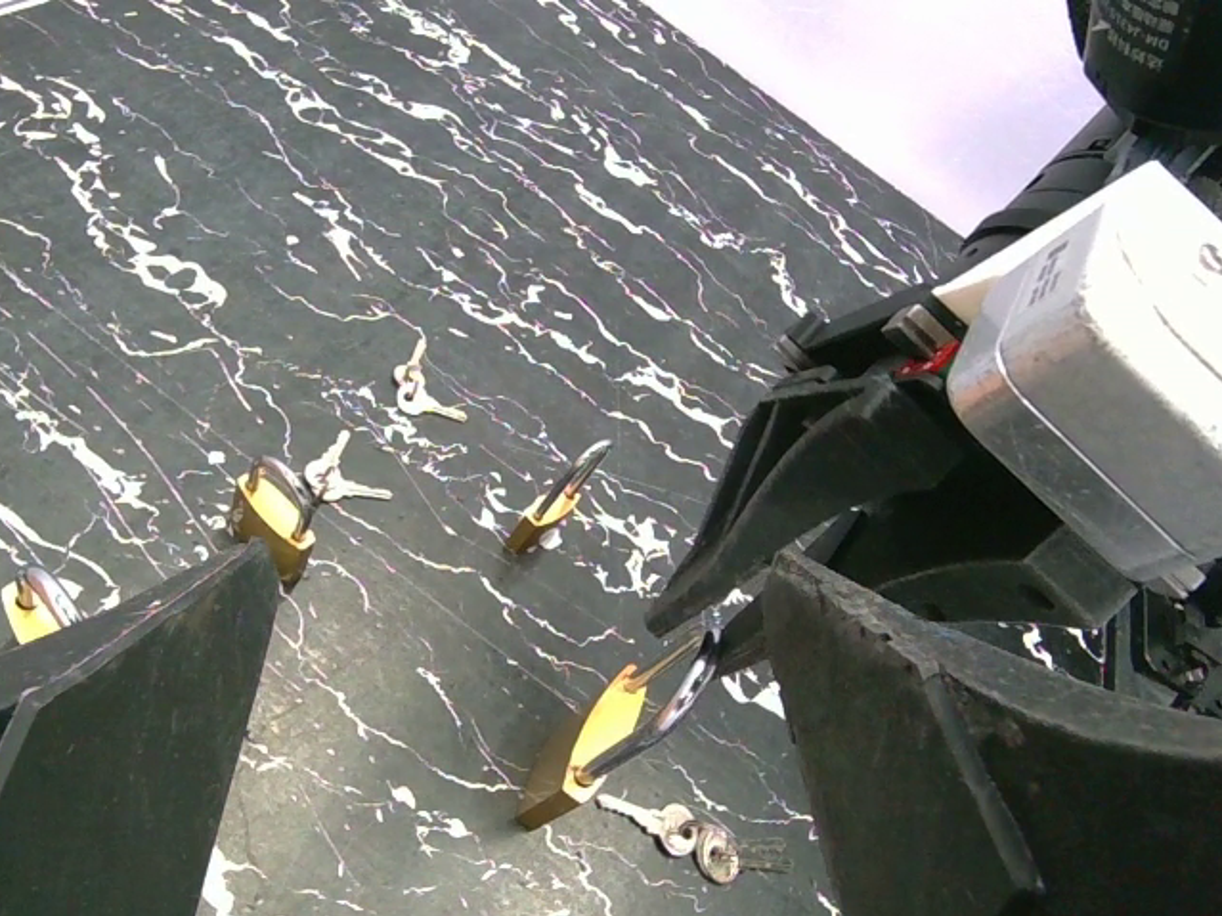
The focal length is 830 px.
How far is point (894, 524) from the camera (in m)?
0.22
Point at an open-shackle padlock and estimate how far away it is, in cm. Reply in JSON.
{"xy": [599, 741], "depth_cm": 28.7}
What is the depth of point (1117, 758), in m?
0.06
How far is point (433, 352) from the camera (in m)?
0.41
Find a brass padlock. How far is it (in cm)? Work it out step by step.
Location: (274, 507)
Opposite edges: (238, 481), (311, 548)
Apparent size = √((311 − 238)² + (548 − 481)²) = 99 px
Physical size ≈ 3.7 cm
Depth = focal length × physical size ÷ apparent size = 830 × 3.7 ÷ 99 = 31.0 cm
